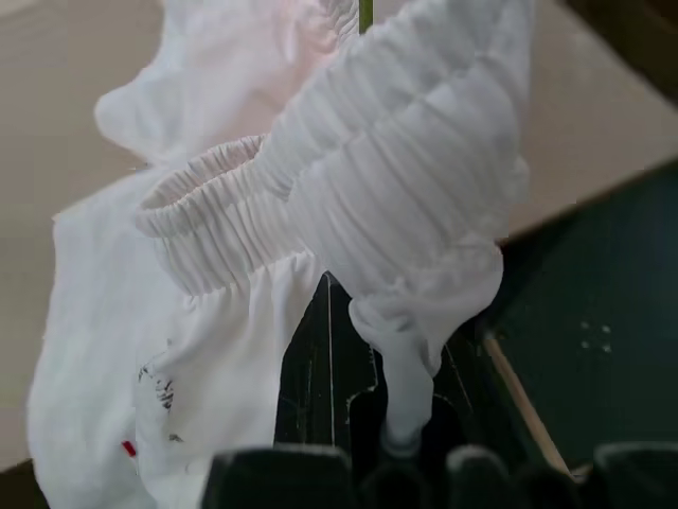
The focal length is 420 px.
Question: Say whether the surface at column 77, row 468 is located less than 9 inches from the camera that shot this.
Answer: Yep

Question: How far is the surface at column 547, row 216 from the surface at column 212, row 198? Use inches. Number only.
Answer: 7.6

Question: From this vantage point, how far off is the surface at column 212, row 198? Use inches. Number only.
Answer: 3.9

Question: The surface at column 77, row 468 to the surface at column 494, row 21, how far? Use inches. Number only.
Answer: 7.9

Question: what is the distance from camera to the surface at column 547, row 216 minus the distance to the surface at column 52, row 433
Use inches. Number only.
Answer: 1.9

Question: please estimate depth for the surface at column 509, row 160
Use inches. Number only.
Answer: 2.8

Question: Need depth of the surface at column 494, row 21 from the camera. Use inches. Number only.
Answer: 2.7

Question: More than 1.7 inches between the camera and the surface at column 217, row 221?
Answer: Yep

